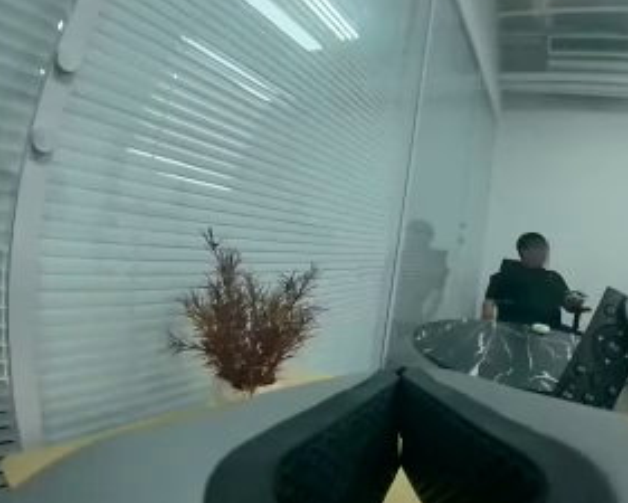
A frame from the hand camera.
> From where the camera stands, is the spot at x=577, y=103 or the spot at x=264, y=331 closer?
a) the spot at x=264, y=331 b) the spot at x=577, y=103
a)
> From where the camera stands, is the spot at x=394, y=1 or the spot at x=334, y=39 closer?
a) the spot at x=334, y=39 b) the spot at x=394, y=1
a)
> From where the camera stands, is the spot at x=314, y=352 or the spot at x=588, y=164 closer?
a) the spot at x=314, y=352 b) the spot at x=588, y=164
a)
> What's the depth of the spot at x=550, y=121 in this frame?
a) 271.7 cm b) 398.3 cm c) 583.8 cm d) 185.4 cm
a)
